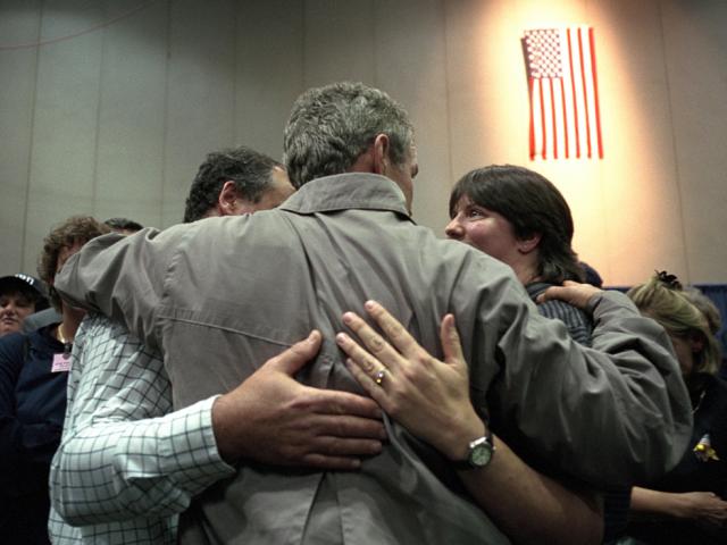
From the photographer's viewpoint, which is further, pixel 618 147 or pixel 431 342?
pixel 618 147

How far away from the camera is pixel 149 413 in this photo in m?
1.27

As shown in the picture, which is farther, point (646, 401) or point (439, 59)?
point (439, 59)

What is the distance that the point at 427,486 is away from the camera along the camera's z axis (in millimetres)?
1091

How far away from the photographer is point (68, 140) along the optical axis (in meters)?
6.37

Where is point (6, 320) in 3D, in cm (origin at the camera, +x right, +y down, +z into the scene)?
(-181, 24, 354)

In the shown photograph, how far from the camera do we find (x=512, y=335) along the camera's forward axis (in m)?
1.12

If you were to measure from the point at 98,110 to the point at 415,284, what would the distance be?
6.04 meters

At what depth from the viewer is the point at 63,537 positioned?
1.33m

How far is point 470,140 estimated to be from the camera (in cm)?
657

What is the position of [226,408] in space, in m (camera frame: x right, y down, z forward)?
(-0.21, 0.21, 1.09)

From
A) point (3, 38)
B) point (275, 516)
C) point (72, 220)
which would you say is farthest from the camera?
point (3, 38)

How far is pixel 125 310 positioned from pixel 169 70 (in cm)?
590

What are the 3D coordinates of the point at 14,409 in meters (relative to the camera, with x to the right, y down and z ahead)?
(-1.12, 0.44, 2.24)

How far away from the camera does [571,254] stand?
1905 mm

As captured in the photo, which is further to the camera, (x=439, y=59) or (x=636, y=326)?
(x=439, y=59)

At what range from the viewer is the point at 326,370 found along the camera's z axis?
3.72 ft

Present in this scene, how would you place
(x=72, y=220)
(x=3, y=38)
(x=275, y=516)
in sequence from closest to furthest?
(x=275, y=516) → (x=72, y=220) → (x=3, y=38)

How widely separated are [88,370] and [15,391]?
1160 mm

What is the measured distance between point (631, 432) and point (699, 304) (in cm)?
179

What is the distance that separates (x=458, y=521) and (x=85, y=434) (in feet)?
2.05

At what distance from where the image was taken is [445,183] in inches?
254

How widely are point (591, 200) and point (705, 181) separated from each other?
3.43ft
